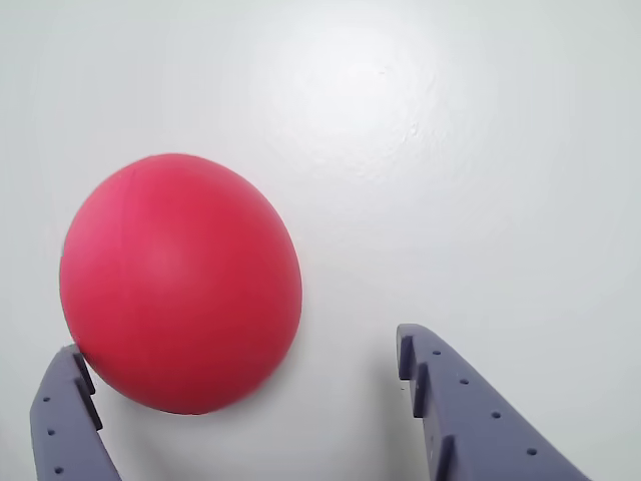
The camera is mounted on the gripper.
(1) How far into the scene is point 60,45, counting from the camera, in inches?
Solution: 7.3
(2) Camera-to-point 313,118 range, in inches?
Solution: 7.4
(3) Where in the image do you see a red ball, and how far from the camera (in inches)?
Solution: 180,280, 4.5 inches
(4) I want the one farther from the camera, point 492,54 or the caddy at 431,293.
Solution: not found
